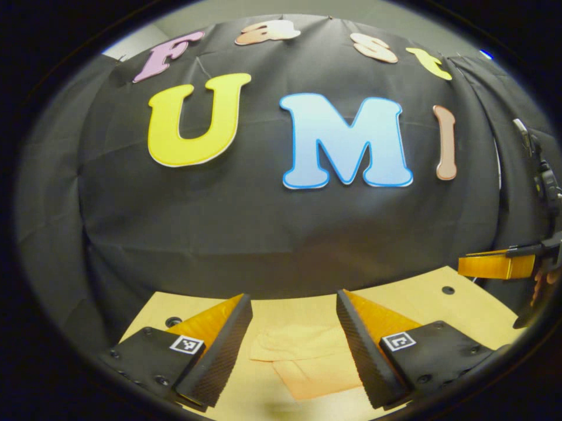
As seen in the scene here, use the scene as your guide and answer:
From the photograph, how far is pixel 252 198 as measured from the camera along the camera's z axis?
1.641 ft

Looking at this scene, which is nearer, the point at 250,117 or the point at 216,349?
the point at 216,349

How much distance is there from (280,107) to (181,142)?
30.7cm

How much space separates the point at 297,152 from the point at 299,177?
0.078m

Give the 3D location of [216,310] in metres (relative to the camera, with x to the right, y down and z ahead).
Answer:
(-0.046, 0.079, 0.108)

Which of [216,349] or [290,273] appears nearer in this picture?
[216,349]

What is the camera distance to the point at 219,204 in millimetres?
503

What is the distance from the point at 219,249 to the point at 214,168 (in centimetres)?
26.7

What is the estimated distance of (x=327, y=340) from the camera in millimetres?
354

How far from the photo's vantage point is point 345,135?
0.465 m

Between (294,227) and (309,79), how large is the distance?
0.517 metres

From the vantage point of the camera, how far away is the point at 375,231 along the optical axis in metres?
0.513

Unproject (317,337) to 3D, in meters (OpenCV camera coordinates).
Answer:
(0.086, 0.369, 0.370)

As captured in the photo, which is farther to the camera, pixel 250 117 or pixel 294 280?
pixel 294 280

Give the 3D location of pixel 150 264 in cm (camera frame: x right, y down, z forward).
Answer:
(-48.6, 22.0, 54.3)

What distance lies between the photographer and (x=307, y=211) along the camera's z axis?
0.506m

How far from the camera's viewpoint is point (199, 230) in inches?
20.36

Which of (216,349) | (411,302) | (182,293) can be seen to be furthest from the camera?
(182,293)

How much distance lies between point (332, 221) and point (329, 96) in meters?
0.423

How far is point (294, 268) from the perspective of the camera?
1.763 ft

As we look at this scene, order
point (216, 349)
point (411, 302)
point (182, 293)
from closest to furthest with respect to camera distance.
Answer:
point (216, 349) → point (411, 302) → point (182, 293)

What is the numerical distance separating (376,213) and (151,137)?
2.492 ft

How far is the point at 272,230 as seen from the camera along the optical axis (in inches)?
20.30
